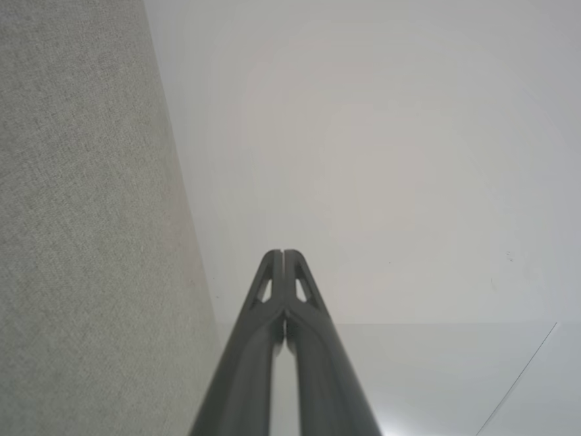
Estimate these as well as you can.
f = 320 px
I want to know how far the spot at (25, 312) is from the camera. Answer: Around 15.7 cm.
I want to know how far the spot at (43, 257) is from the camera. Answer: Around 16.8 cm.
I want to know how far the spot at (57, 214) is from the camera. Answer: Around 17.8 cm.
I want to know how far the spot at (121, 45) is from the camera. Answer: Around 24.5 cm.
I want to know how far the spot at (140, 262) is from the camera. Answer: Around 26.5 cm.
